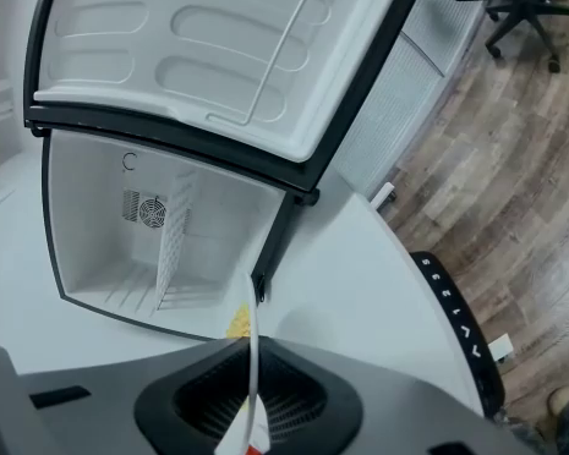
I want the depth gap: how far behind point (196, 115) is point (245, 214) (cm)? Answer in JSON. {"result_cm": 35.9}
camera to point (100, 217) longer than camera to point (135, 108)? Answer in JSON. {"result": true}
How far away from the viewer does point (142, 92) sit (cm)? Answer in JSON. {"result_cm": 14.6}
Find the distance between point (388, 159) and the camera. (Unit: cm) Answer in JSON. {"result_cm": 107.2}
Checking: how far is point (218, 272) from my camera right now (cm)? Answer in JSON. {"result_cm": 54.4}
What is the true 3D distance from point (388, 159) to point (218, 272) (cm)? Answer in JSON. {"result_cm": 114.8}
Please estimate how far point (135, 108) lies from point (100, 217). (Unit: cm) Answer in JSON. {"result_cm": 38.8}
